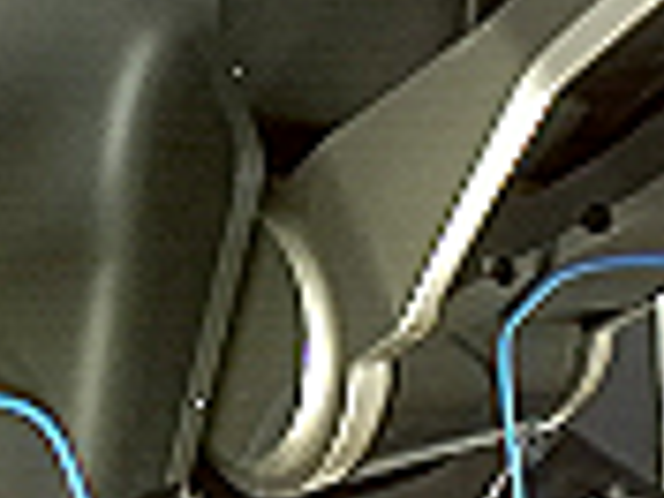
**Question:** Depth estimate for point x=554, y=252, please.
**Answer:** Roughly 0.202 meters from the viewpoint.

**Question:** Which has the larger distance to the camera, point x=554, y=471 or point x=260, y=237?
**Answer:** point x=554, y=471

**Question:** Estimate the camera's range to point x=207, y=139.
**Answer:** 0.243 meters from the camera.

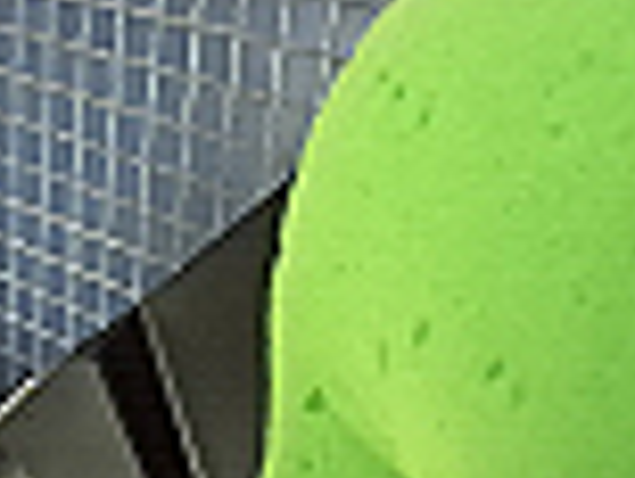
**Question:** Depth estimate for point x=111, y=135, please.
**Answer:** Roughly 0.854 meters from the viewpoint.

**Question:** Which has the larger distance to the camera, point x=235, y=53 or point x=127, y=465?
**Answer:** point x=235, y=53

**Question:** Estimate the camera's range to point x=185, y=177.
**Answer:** 0.800 meters from the camera.

